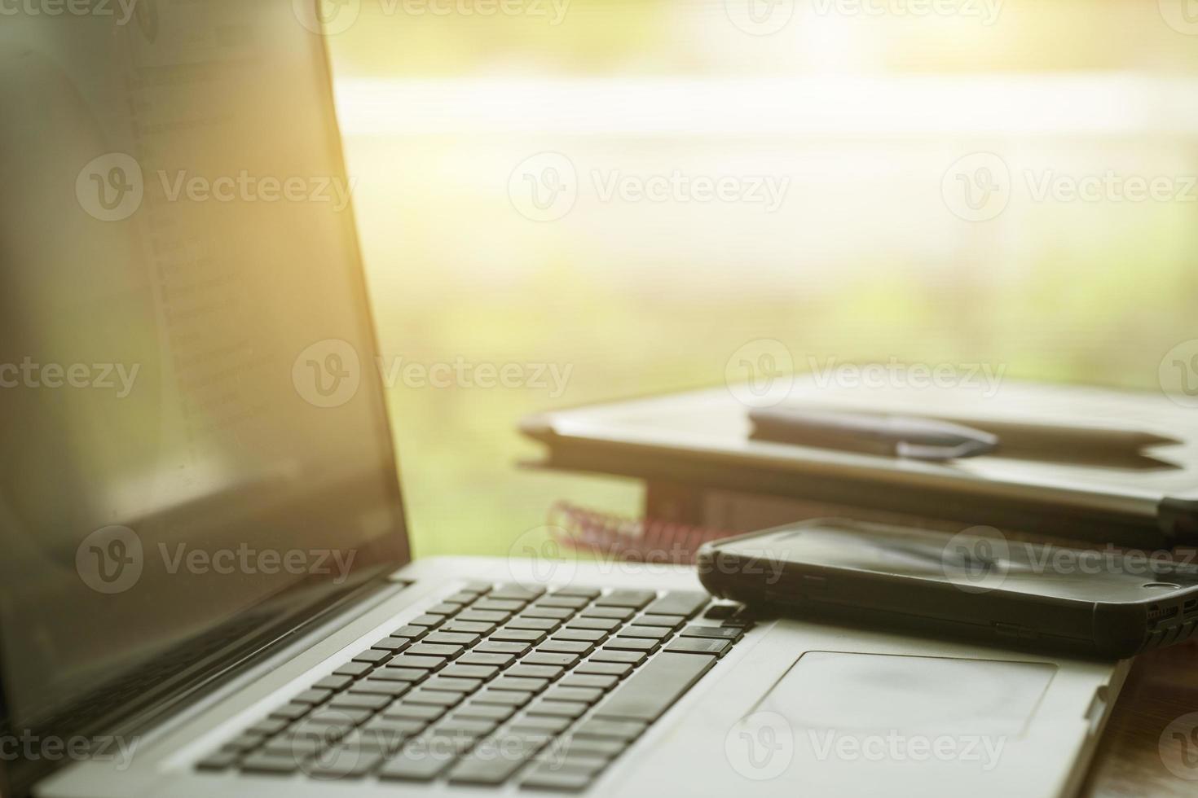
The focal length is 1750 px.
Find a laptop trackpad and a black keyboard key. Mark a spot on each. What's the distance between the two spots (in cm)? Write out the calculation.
Laptop trackpad: at (906, 696), depth ≈ 52.6 cm
Black keyboard key: at (654, 687), depth ≈ 53.6 cm
Difference across the image ≈ 7.5 cm
Depth difference = 53.6 - 52.6 = 1.0 cm
Distance = √(difference across the image² + depth difference²) = √(7.5² + 1.0²) = 7.6 cm
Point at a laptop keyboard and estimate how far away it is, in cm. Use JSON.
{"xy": [499, 688], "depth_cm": 54.1}
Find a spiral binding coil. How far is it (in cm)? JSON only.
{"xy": [628, 535], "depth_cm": 75.4}
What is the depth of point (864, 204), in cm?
95.1
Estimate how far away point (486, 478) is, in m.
1.001
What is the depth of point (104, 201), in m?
0.554
